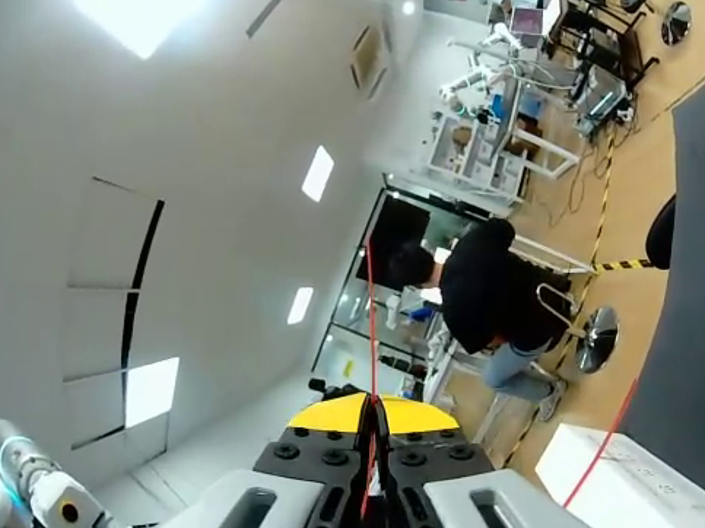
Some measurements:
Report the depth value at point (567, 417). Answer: 1.20 m
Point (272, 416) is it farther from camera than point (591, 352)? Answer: yes
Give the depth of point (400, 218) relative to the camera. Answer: 2.08 m
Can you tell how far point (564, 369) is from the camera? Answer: 1.46 m
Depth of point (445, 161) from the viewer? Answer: 4.24 m
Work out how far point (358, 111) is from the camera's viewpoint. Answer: 3.87 m
